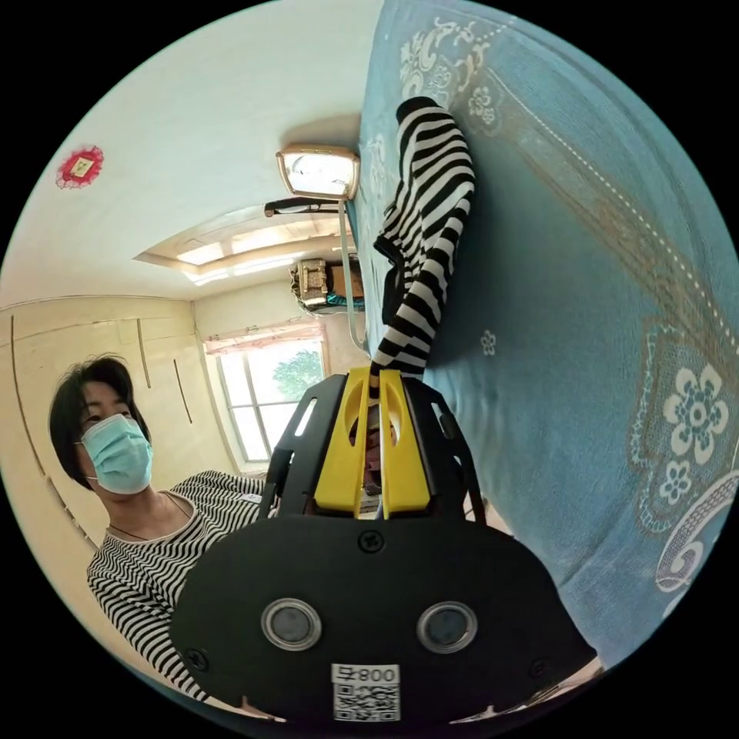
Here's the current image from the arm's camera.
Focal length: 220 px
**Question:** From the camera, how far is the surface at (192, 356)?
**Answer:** 116.3 inches

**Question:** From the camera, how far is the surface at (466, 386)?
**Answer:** 8.8 inches

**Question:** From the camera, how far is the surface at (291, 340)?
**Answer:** 128.4 inches

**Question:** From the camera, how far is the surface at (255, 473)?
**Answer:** 153.0 inches

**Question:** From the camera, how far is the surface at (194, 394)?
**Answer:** 116.7 inches

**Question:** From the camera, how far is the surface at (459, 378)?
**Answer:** 9.3 inches

